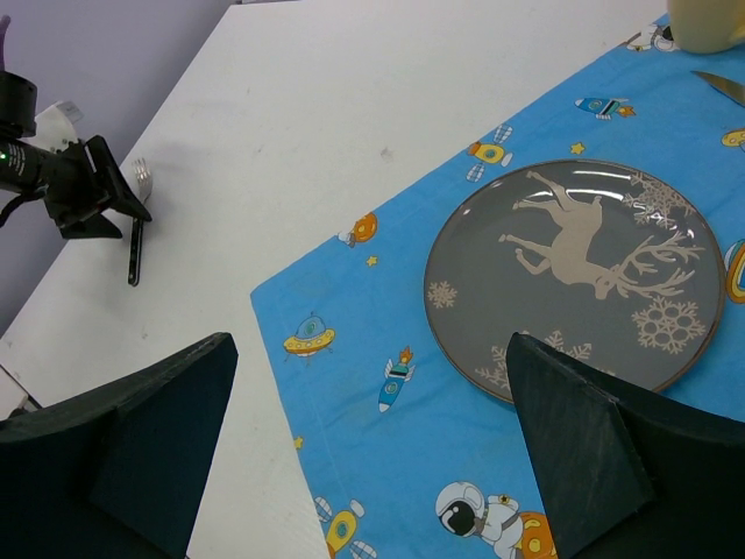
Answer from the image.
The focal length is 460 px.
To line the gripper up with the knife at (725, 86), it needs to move 29.5 centimeters right.
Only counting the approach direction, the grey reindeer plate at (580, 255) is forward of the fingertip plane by 16.9 centimeters.
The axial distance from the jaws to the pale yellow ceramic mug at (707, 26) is 32.3 centimeters.
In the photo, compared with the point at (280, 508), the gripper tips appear higher.
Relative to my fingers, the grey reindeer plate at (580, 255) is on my right.
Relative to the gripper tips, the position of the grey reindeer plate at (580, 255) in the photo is higher.
